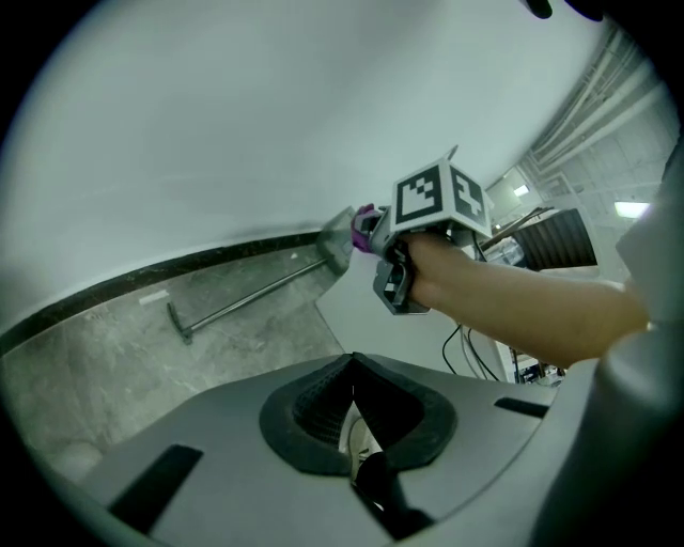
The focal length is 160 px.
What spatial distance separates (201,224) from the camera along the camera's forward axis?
31.6cm

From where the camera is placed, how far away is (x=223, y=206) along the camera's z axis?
32.3 cm

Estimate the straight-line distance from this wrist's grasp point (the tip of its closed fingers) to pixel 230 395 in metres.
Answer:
0.083

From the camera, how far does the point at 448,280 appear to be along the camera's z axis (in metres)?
0.139

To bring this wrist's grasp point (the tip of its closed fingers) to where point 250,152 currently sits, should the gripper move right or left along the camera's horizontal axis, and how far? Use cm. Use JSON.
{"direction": "left", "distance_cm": 20.3}

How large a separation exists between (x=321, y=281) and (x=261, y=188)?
1.469ft

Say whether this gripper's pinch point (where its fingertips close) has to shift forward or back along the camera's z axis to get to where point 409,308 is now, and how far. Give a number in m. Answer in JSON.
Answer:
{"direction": "forward", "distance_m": 0.077}

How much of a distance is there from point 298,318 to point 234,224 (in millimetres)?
375

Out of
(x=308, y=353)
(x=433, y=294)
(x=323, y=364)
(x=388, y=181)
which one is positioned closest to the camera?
(x=323, y=364)

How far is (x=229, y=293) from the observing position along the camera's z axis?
0.457m

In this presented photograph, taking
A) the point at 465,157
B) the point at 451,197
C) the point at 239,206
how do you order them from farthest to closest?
the point at 465,157, the point at 239,206, the point at 451,197

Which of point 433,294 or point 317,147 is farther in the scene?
point 317,147

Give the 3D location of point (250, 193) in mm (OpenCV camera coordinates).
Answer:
(-241, -205, 346)

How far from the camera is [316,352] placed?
0.540 meters

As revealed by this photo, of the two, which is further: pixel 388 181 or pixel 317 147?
pixel 388 181

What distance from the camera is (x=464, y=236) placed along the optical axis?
141 millimetres

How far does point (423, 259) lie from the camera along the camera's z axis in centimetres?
15.8

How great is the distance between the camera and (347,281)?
47.4 centimetres

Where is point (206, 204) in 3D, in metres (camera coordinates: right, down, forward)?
(-0.320, -0.163, 0.284)

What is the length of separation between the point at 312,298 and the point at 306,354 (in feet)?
0.714

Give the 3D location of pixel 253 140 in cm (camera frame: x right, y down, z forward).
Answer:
(-18.1, -26.4, 23.5)

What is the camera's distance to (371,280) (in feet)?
1.362

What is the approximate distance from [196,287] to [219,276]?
3.37 inches

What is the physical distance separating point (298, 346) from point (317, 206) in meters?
0.502

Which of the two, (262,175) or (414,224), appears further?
(262,175)

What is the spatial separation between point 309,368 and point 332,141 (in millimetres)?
470

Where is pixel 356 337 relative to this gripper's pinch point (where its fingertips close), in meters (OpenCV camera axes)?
(0.024, 0.155, 0.418)
